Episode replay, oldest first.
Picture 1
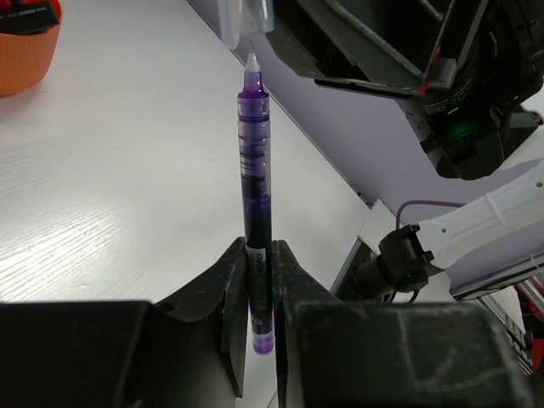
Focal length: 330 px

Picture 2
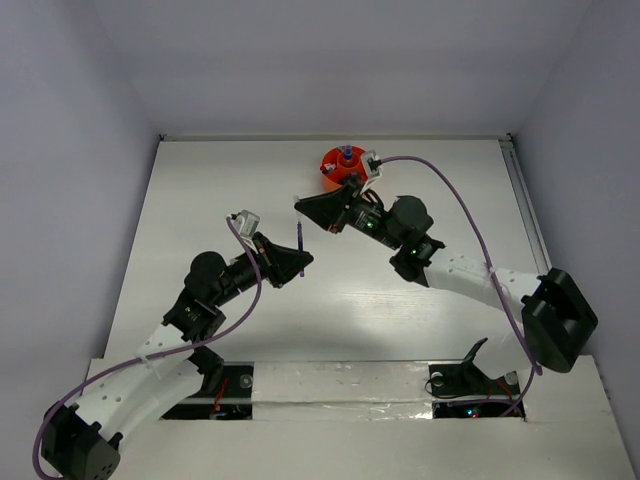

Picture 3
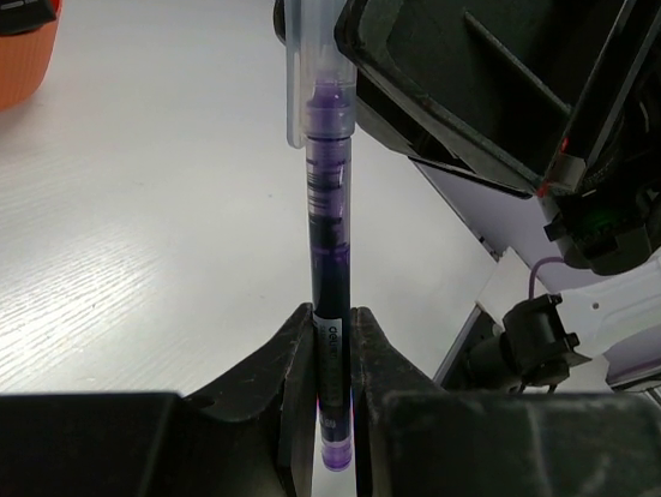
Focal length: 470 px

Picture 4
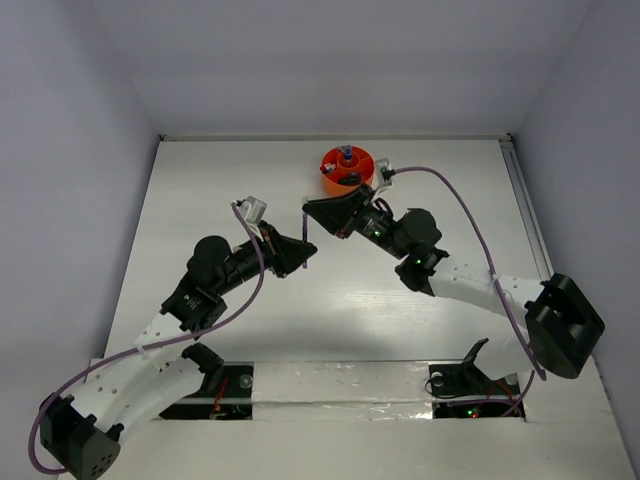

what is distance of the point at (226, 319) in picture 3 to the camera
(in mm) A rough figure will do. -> 421
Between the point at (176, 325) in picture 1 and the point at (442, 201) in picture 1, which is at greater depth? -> point at (442, 201) in picture 1
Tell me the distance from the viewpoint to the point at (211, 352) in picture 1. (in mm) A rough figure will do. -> 63
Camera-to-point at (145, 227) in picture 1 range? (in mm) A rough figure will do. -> 387
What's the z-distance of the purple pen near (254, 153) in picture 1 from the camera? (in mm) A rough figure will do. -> 102
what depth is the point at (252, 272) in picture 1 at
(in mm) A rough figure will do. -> 122
